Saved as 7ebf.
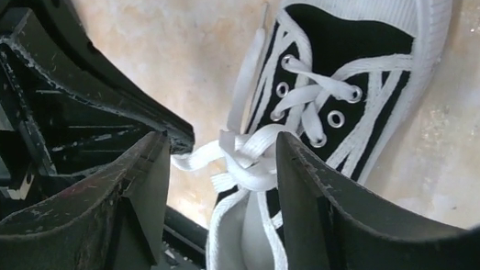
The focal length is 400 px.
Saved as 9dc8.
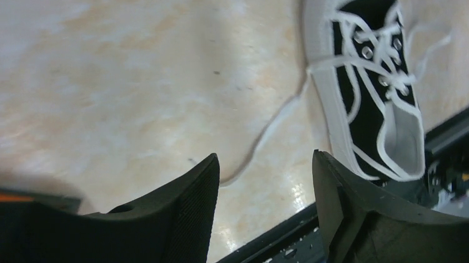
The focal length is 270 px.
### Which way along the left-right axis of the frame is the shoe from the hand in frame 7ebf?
Right.

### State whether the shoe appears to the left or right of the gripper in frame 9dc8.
Right.

